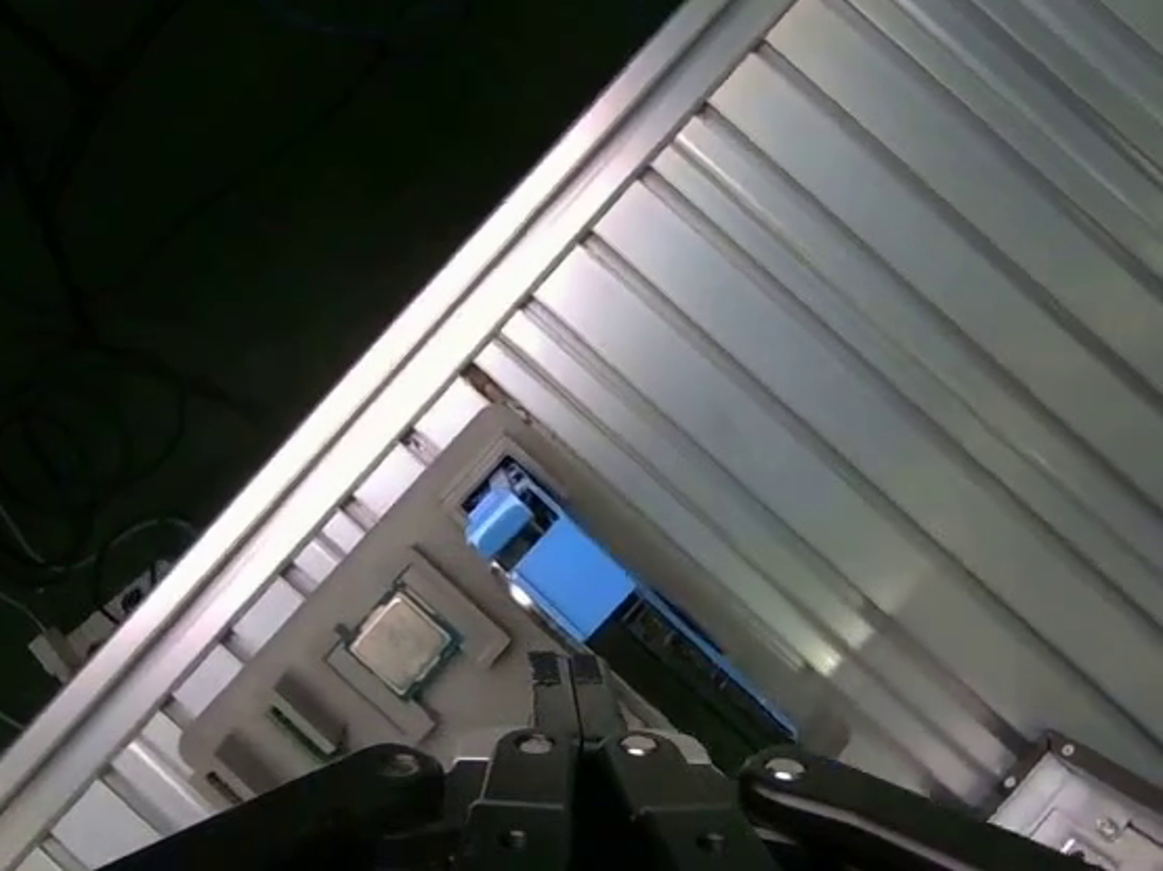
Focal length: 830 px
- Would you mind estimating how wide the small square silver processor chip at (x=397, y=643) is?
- 1.3 in.
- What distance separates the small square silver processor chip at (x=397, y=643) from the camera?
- 13.6 in.
